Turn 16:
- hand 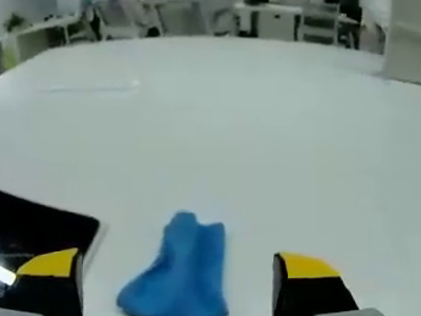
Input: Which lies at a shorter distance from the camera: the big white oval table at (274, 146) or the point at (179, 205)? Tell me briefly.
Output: The point at (179, 205) is in front.
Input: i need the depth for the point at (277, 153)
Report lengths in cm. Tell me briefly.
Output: Its depth is about 37.3 centimeters.
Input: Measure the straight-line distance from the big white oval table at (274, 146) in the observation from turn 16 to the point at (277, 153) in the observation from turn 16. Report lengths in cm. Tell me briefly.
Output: ~1.6 centimeters
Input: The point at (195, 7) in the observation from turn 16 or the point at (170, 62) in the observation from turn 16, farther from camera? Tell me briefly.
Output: The point at (195, 7) in the observation from turn 16 lies farther out.
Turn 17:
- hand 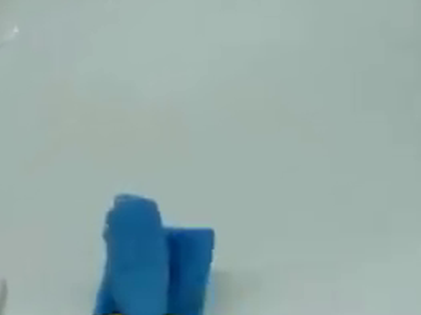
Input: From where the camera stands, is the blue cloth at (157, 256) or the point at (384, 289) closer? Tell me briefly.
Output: It looks like the blue cloth at (157, 256) is nearer.
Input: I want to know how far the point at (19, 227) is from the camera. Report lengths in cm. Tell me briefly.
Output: The depth is 19.9 centimeters.
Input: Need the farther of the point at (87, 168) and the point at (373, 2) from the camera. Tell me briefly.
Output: It's the point at (373, 2).
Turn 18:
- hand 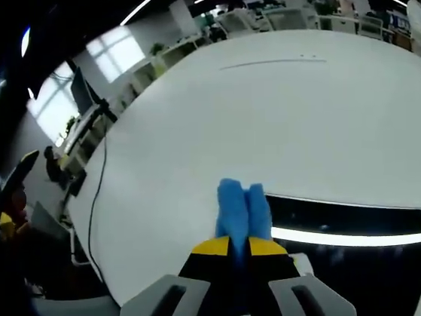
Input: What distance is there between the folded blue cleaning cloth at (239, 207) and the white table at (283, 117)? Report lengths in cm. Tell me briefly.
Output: Straight line: 15.2 centimeters.
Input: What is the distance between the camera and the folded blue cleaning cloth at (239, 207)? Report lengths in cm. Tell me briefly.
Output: It's about 10.8 centimeters away.
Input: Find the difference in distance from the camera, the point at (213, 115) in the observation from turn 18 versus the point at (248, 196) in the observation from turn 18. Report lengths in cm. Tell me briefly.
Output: Roughly 15.6 centimeters farther from the camera.
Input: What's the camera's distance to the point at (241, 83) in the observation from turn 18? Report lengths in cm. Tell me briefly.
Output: 31.3 centimeters from the camera.
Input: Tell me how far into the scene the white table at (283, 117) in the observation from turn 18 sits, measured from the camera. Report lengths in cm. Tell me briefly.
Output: The camera is 19.9 centimeters from the white table at (283, 117) in the observation from turn 18.
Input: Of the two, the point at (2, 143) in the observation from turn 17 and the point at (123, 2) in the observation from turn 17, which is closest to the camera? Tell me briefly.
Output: The point at (2, 143) in the observation from turn 17 is closer.
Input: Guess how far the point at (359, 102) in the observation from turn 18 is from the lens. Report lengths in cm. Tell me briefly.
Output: Maybe 15.4 centimeters.
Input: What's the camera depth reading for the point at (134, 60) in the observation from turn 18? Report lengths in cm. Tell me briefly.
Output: I'd estimate 393.8 centimeters.
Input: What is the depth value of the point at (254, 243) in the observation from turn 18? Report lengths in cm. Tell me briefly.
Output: It's roughly 8.5 centimeters from the lens.
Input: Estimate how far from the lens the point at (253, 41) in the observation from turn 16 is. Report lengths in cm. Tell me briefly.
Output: Around 98.0 centimeters.
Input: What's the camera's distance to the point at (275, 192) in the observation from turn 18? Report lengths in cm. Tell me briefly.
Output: Its depth is about 14.1 centimeters.
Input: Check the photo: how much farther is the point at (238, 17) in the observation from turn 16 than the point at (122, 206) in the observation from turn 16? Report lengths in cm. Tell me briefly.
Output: 237.6 centimeters, approximately.
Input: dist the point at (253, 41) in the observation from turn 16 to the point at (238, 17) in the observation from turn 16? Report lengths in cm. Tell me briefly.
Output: I get 203.3 centimeters.
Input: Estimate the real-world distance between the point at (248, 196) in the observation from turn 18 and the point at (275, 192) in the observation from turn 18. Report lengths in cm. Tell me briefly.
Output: approx 4.3 centimeters
